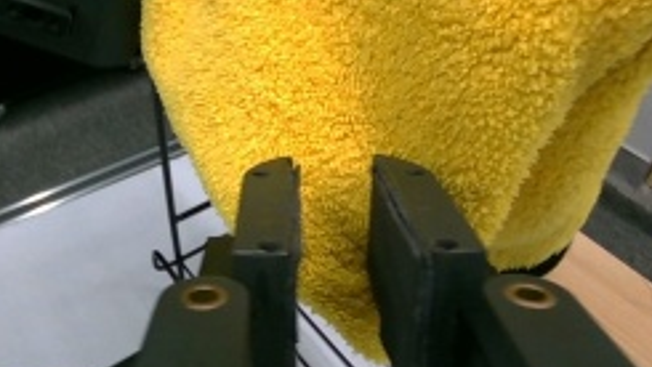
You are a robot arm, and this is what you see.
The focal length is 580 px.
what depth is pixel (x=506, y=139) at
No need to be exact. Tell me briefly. Maybe 4 inches.
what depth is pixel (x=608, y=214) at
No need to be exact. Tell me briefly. Maybe 52 inches.
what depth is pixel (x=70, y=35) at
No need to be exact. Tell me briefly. Maybe 6 inches.
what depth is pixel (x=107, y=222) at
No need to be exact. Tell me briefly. Maybe 15 inches.
